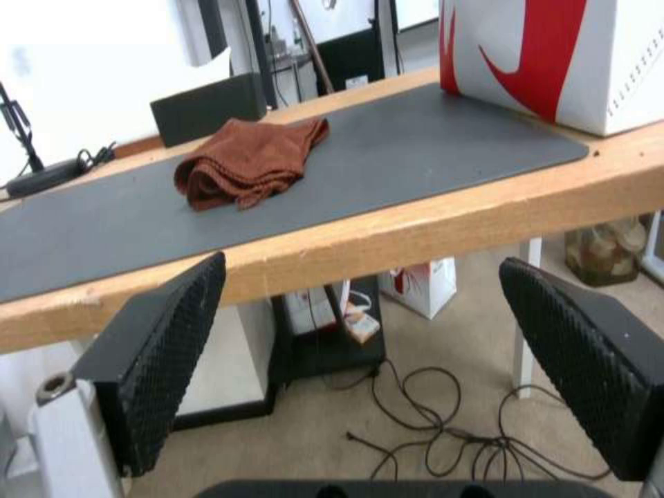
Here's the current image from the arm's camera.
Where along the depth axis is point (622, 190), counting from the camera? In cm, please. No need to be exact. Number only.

25

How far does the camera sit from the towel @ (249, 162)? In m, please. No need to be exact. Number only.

0.37

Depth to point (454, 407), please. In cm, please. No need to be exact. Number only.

110

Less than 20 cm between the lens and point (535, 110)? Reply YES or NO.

NO

